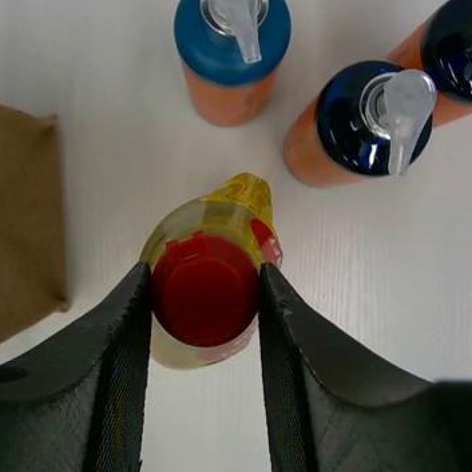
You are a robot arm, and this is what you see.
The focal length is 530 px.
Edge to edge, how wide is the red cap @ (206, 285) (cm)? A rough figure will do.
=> 3 cm.
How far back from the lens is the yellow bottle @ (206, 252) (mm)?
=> 128 mm.
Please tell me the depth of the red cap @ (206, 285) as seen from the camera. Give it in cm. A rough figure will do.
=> 13 cm.
